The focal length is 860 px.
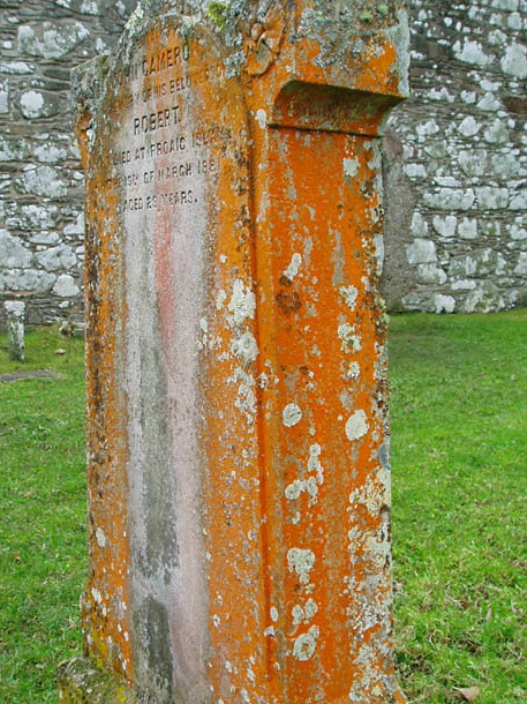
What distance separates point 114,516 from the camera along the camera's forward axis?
9.10 ft

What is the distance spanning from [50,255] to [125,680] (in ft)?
23.2

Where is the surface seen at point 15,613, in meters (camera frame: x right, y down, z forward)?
(-1.11, 1.17, 3.84)

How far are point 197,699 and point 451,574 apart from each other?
1888mm

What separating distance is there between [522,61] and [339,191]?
1075 centimetres

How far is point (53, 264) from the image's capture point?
9.27 meters

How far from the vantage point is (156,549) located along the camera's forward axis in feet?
8.35

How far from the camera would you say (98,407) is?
2.84 m

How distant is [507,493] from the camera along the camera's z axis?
16.3 ft

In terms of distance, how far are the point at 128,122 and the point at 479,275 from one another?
378 inches

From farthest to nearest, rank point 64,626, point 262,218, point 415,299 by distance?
point 415,299, point 64,626, point 262,218

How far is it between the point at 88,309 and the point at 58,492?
8.24 ft

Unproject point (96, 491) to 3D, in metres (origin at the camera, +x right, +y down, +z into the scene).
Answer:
(-0.56, 0.47, 2.88)

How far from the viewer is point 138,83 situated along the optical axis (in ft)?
8.19

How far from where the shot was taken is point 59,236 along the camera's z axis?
366 inches

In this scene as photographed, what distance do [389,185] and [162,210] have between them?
9.06 m

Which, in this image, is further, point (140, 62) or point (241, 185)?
point (140, 62)

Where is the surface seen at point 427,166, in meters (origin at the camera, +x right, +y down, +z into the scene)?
(2.14, -2.42, 11.25)

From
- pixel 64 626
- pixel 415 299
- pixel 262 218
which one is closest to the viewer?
pixel 262 218

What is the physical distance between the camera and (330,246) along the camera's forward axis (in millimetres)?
2014

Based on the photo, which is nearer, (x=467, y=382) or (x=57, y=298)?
(x=467, y=382)

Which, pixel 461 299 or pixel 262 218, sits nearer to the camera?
pixel 262 218

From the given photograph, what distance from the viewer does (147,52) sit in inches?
96.2
